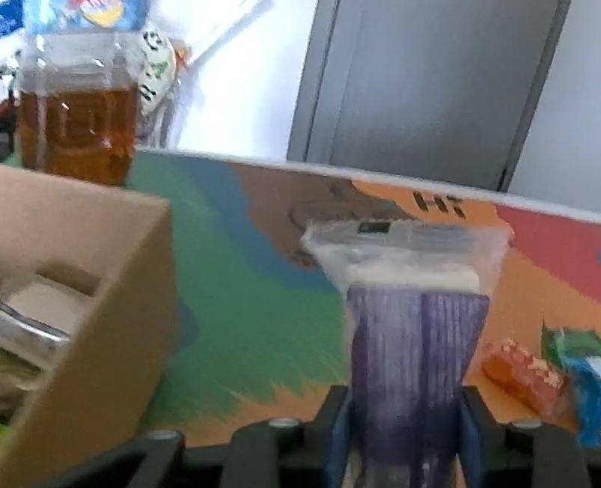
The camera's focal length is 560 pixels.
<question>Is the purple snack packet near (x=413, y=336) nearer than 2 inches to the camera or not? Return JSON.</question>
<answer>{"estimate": false}</answer>
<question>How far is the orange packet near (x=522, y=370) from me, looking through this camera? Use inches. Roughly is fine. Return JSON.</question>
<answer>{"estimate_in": 12}</answer>
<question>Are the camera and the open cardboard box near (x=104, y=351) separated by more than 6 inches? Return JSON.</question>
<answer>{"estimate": true}</answer>
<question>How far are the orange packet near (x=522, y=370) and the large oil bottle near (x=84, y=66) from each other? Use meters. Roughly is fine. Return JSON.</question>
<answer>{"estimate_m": 0.39}</answer>
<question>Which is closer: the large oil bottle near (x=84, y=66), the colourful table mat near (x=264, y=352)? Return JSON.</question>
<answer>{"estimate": "colourful table mat"}</answer>
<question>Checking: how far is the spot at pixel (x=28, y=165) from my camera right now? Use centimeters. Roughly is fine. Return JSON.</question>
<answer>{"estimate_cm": 44}</answer>
